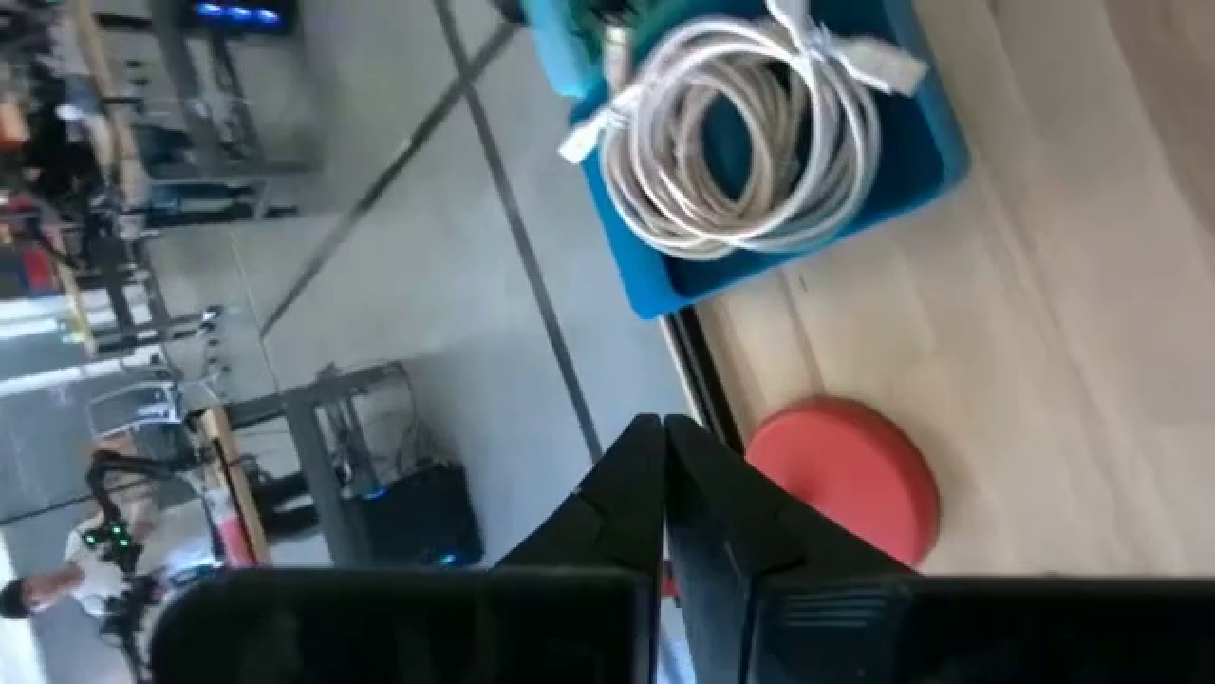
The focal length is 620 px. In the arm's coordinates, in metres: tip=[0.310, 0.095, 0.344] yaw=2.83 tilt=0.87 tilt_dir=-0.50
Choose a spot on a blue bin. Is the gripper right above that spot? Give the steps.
Blue bin: pixel (921, 164)
Spot straight below the gripper: (1115, 294)
Offset right in the image ~ -0.103 m
Offset up in the image ~ 0.074 m
Image right, in the arm's axes = (cos(yaw), sin(yaw)) = (cos(2.83), sin(2.83)) = (-0.952, 0.307)
Image up, in the arm's axes = (-sin(yaw), cos(yaw)) = (-0.307, -0.952)
Move = offset right * image right + offset up * image up = -0.103 * (-0.952, 0.307) + 0.074 * (-0.307, -0.952) = (0.075, -0.102) m
Goal = tip + move = (0.310, 0.095) + (0.075, -0.102) = (0.385, -0.007) m
Distance to move = sqrt(0.075**2 + (-0.102)**2) = 0.127 m
Lined up (within 0.02 m)? 0.127 >= 0.02, so no
